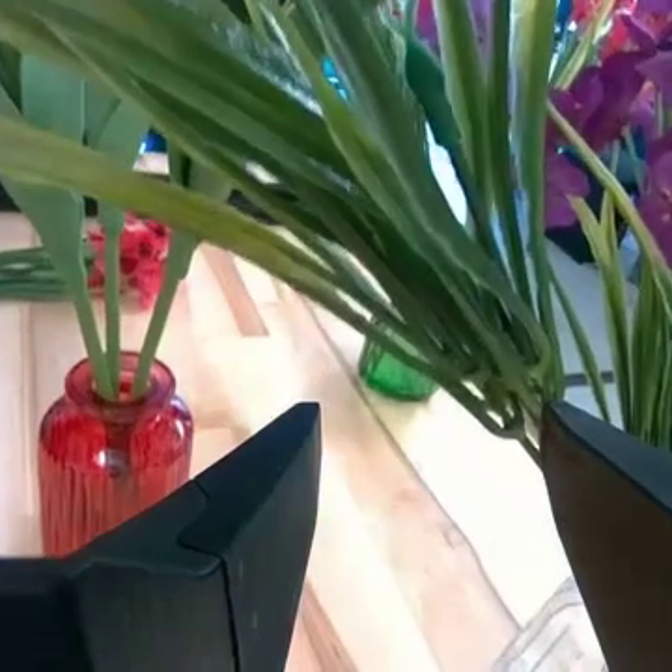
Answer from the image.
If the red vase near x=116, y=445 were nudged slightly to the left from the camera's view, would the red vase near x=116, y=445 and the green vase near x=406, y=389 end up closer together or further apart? Further apart
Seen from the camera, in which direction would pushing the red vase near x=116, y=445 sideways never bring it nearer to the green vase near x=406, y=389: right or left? Left
